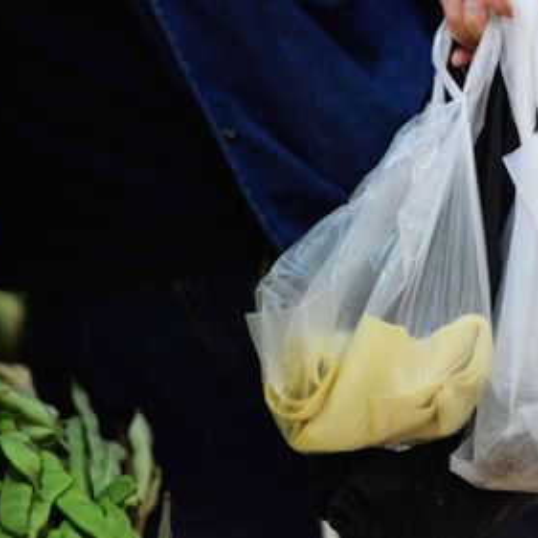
* **the plastic bag @ x=387, y=291 depth from viewpoint:** 1.7 m
* **the spot at pixel x=374, y=77 ↔ the plastic bag @ x=387, y=291 distance:** 0.2 m
* **distance camera to the spot at pixel x=113, y=357:** 1.9 m
* **the spot at pixel x=127, y=381 camera depth:** 1.9 m
* **the spot at pixel x=374, y=77 camera depth:** 1.9 m
